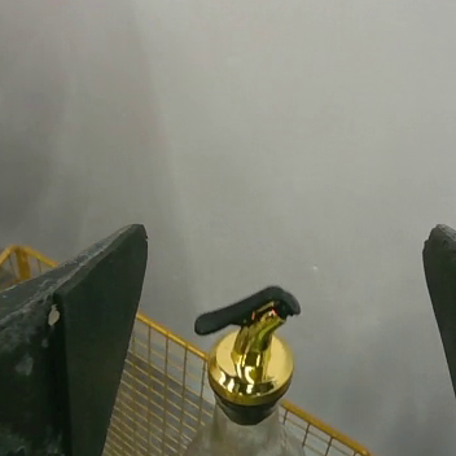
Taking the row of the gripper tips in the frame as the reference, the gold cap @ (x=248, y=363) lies below it.
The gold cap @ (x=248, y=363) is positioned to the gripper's left.
